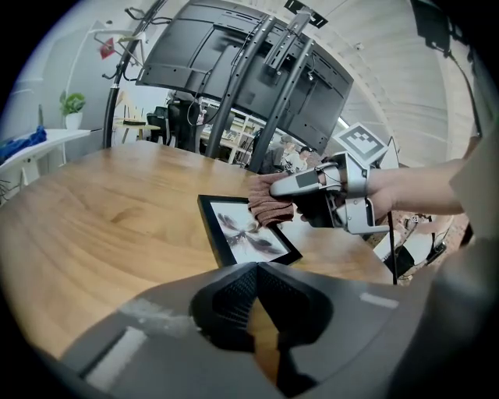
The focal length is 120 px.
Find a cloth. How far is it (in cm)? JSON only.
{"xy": [269, 210], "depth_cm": 18.7}
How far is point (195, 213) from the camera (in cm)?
16.7
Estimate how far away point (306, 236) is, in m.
0.228
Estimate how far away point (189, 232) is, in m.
0.134
